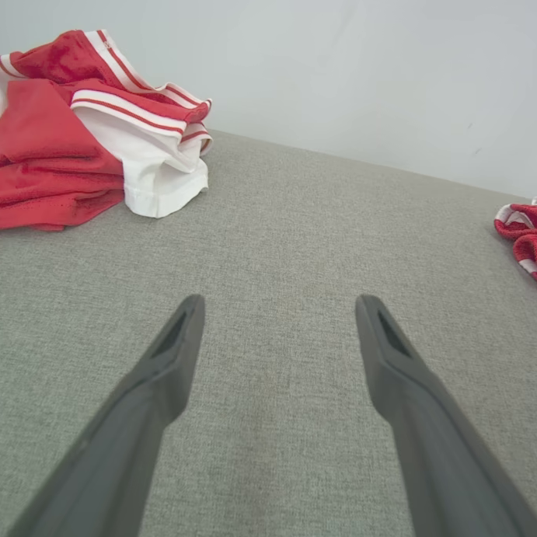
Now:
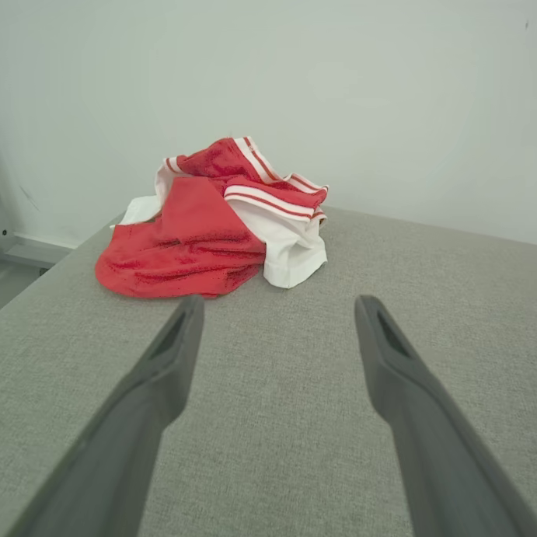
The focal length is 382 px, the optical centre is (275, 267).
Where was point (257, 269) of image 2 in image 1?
[120, 196]
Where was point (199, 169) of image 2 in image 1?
[41, 70]
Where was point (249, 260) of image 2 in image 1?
[106, 184]
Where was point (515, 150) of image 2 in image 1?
[420, 79]
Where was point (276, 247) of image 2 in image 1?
[136, 166]
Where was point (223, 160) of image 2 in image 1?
[72, 59]
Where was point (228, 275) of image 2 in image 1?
[79, 202]
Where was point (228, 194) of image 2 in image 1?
[76, 101]
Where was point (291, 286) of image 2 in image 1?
[160, 215]
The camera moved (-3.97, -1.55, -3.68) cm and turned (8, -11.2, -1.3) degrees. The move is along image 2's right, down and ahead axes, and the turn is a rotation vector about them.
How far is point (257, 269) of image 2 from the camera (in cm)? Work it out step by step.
Same point in image 1: (120, 196)
Lens distortion: small
With the camera's turn undone = (120, 196) rotated by (-8, 11.2, 1.3) degrees = (204, 250)
Shift in x = 204 - 257 = -53 px
Pixels from centre = 204 - 275 = -71 px
Depth = (focal length * move right - pixels from centre * move ahead) / shift = (382 * (-3.97) - (-71) * (-3.68)) / (-53) = (-1516.54 - 261.28) / (-53) = -1777.82 / (-53) = 33.5 cm
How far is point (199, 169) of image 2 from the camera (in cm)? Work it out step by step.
Same point in image 1: (41, 70)
Lens distortion: too large to triangulate
Depth ≈ 37.0 cm
